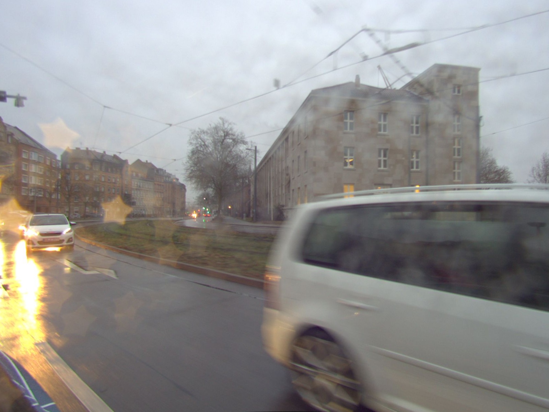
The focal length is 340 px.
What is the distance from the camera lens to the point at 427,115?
2139mm

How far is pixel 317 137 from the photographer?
32.7m

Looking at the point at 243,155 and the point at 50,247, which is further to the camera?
the point at 243,155

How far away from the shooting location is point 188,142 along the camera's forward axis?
5634cm

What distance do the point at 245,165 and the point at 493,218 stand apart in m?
58.8

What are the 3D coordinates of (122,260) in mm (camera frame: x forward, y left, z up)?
(10717, 4627, -1623)

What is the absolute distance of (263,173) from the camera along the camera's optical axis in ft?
243

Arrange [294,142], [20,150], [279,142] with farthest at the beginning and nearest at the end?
[20,150] > [279,142] > [294,142]

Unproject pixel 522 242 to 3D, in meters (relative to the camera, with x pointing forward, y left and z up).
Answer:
(1.69, -1.27, -0.18)

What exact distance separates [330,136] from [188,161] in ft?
114

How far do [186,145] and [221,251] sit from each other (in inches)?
1854

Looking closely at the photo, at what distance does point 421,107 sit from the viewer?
2157 mm

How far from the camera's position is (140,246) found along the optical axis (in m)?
14.2

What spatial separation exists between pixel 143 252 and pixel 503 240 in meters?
11.9

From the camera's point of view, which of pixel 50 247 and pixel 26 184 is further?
pixel 26 184

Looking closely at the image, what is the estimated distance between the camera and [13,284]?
24.5ft

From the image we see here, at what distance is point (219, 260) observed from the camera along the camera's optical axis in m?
9.81

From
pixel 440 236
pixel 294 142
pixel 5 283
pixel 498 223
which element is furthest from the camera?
pixel 294 142

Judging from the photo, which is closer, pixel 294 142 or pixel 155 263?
pixel 155 263

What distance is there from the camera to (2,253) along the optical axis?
13386 mm

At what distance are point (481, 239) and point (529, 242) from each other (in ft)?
0.86

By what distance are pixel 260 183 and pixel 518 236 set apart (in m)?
75.7

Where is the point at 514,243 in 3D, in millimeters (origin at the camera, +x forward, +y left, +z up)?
(1705, -1238, -187)
